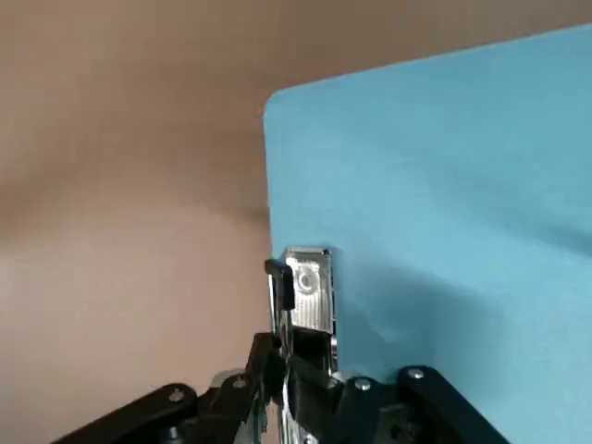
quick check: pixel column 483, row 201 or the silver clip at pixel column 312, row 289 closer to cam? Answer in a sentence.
Of pixel column 483, row 201 and the silver clip at pixel column 312, row 289, the lower depth value goes to pixel column 483, row 201.
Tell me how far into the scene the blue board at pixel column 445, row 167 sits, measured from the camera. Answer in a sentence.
In this image, the depth of the blue board at pixel column 445, row 167 is roughly 116 mm.
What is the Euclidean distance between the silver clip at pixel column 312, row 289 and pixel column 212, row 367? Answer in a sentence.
The 3D distance between the silver clip at pixel column 312, row 289 and pixel column 212, row 367 comes to 146 mm.
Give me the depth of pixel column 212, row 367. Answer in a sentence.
Pixel column 212, row 367 lies at roughly 242 mm from the camera.
